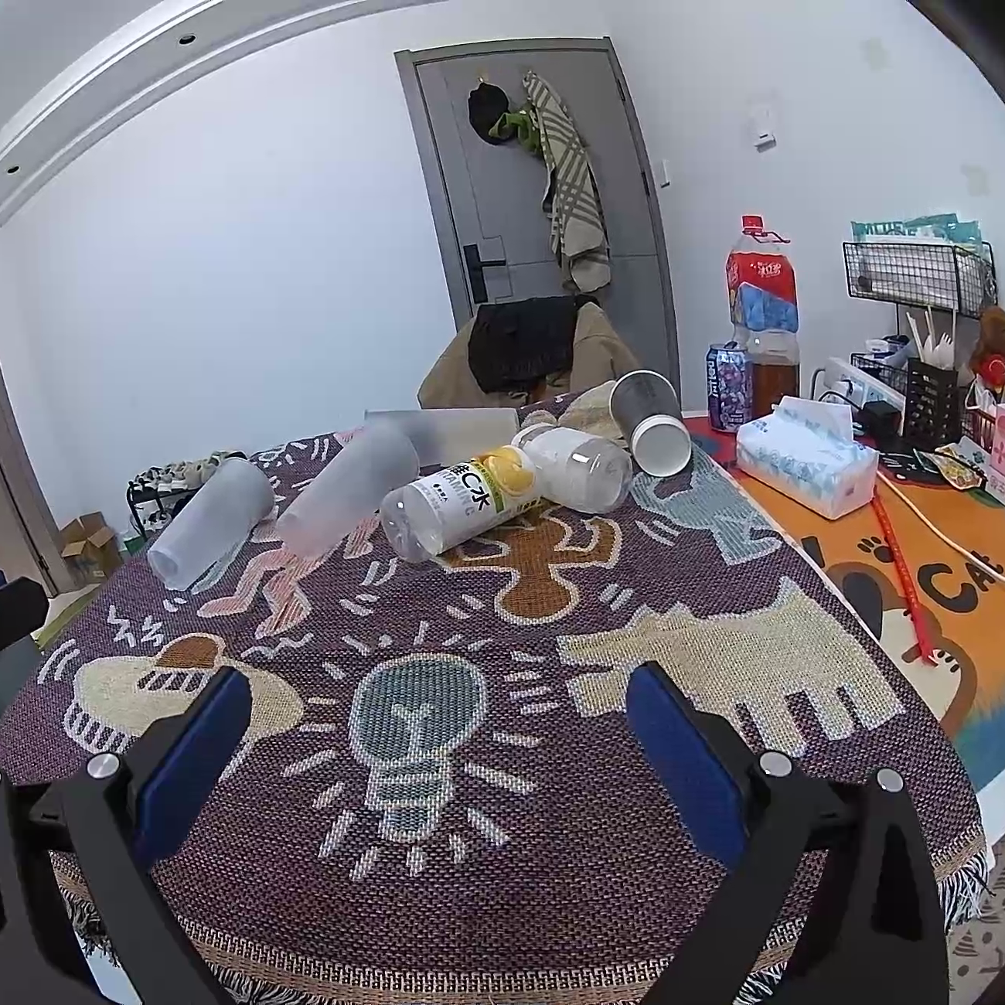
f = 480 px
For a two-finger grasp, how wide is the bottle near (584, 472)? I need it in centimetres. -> Close to 6.6 centimetres.
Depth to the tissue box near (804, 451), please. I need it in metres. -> It's roughly 0.336 metres from the lens.
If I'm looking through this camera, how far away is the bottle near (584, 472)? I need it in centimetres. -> 38.6 centimetres.
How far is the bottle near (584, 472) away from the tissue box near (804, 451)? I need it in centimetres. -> It's about 22.0 centimetres.
